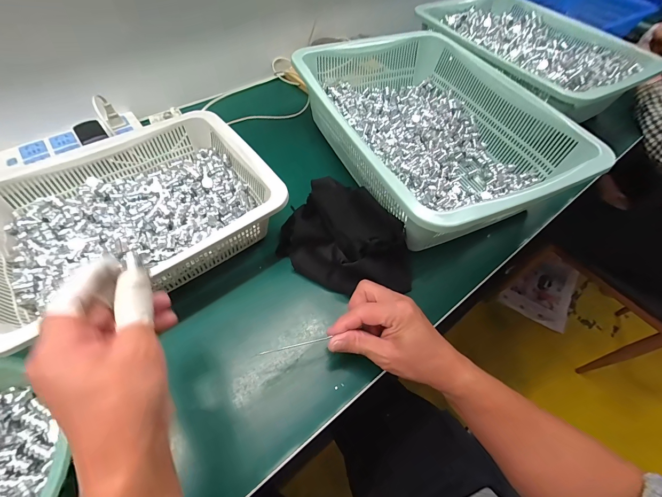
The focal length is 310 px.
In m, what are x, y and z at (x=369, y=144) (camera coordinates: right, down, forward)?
(0.066, -0.180, 0.541)

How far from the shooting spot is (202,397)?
41.5 centimetres

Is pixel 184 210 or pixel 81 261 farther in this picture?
pixel 184 210

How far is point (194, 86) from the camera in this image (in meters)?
0.77

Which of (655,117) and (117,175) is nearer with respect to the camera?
(117,175)

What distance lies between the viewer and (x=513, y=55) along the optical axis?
637 mm

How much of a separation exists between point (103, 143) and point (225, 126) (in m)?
0.18

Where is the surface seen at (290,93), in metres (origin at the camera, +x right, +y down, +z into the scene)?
(-0.093, -0.356, 0.724)

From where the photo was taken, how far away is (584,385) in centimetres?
124.1

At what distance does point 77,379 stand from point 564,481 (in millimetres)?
404

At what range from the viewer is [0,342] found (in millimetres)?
270

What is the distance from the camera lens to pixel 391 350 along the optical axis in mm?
312

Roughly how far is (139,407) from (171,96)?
0.79 m

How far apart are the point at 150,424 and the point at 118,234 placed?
263mm

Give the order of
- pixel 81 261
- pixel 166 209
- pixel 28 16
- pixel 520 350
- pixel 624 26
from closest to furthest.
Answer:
pixel 81 261
pixel 166 209
pixel 28 16
pixel 624 26
pixel 520 350

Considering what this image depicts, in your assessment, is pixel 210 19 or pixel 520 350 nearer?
pixel 210 19

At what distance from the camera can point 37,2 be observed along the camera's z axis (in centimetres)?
60.5

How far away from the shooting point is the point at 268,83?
70.9cm

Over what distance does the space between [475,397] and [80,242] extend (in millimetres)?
471

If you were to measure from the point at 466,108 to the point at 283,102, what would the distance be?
402 millimetres

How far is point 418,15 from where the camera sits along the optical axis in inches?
28.54

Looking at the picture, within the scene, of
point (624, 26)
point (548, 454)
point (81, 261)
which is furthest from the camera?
point (624, 26)

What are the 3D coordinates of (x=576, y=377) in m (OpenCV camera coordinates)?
(0.972, 0.508, 1.241)
